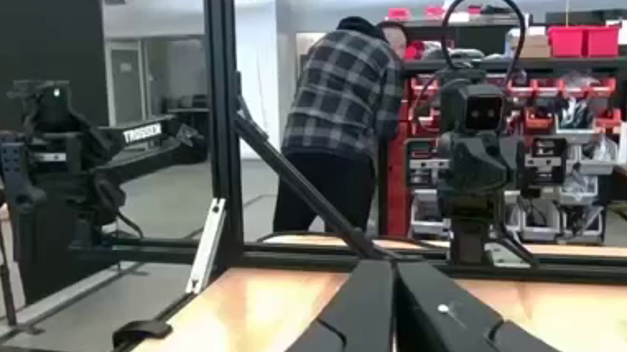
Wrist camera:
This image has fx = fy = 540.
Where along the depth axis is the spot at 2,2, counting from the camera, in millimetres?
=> 2472 millimetres.
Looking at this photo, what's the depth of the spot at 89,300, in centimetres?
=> 292 centimetres.
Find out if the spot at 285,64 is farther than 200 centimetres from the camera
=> Yes.
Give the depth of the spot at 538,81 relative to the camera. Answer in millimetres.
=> 2164 millimetres.
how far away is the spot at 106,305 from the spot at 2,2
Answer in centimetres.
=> 153 centimetres.
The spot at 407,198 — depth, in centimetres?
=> 226 centimetres.
